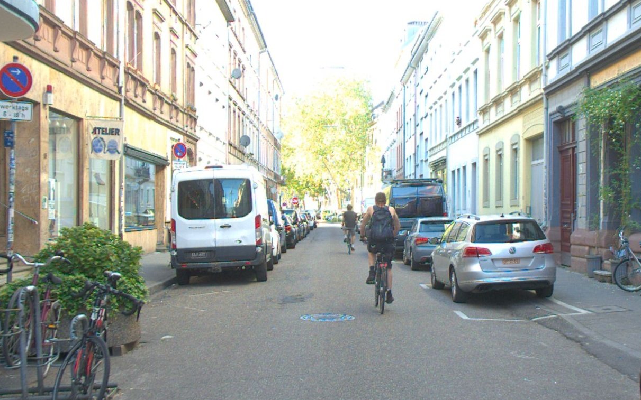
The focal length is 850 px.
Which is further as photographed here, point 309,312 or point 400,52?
point 400,52

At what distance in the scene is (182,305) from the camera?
14.8m

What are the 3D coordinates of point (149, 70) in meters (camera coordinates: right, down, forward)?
(-5.53, -4.02, 28.06)

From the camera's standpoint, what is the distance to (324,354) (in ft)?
29.4

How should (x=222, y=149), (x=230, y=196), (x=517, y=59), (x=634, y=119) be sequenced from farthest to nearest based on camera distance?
(x=222, y=149) > (x=517, y=59) > (x=230, y=196) > (x=634, y=119)

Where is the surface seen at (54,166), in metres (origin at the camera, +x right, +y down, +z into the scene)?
(-6.37, -0.77, 20.89)

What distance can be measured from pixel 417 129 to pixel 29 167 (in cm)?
4353

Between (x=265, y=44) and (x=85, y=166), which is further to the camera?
(x=265, y=44)

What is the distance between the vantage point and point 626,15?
1704 cm

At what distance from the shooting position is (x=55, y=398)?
23.2ft

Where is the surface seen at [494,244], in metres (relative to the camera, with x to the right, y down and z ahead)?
(2.94, 0.71, 14.33)

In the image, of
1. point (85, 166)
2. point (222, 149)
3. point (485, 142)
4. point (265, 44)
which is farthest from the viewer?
point (265, 44)

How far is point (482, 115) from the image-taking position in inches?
1319

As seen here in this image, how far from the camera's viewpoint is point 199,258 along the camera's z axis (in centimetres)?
1847

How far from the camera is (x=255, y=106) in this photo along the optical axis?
66.6 meters

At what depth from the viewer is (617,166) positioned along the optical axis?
1808 centimetres

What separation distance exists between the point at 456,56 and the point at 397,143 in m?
36.3

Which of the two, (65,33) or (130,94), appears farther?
(130,94)

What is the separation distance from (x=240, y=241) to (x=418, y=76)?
43220 mm

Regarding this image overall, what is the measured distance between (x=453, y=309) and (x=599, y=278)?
518cm

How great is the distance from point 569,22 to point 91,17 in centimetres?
1218

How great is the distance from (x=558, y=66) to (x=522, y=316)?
10940mm

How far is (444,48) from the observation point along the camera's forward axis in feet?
148
